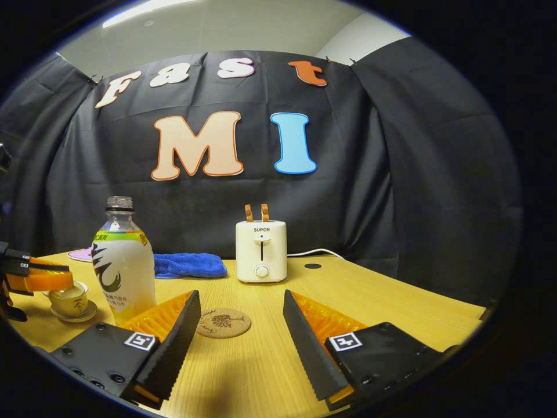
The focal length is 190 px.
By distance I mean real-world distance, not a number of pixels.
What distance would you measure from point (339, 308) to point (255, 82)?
1.066 m

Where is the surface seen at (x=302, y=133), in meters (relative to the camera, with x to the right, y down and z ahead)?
(0.122, -0.388, 0.792)

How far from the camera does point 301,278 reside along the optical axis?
0.485 metres

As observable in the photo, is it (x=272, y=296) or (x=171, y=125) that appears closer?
(x=272, y=296)

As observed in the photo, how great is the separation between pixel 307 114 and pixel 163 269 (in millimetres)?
941

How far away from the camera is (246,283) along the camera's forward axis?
1.450ft

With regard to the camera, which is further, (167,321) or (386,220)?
(386,220)

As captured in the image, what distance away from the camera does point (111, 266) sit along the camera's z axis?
95 mm

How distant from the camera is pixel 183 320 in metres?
0.087

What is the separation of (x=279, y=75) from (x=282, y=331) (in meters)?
1.161

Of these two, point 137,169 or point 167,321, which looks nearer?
point 167,321

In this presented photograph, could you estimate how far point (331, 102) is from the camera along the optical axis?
825 mm

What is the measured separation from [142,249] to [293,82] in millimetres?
1068

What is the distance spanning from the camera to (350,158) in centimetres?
82.6

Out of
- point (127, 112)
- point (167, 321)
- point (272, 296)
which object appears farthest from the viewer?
point (127, 112)

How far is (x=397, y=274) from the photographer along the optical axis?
0.794 meters

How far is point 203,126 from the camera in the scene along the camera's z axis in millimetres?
700

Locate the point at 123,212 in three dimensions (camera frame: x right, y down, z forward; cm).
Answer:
(-13.8, 0.2, 12.6)

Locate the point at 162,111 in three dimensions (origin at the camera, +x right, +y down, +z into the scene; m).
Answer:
(-0.535, -0.552, 0.660)

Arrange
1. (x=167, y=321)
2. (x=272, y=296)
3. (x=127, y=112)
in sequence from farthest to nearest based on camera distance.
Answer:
(x=127, y=112) → (x=272, y=296) → (x=167, y=321)

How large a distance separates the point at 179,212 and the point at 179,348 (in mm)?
733

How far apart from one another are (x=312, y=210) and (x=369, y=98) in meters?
0.864

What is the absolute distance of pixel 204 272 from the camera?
1.512 feet
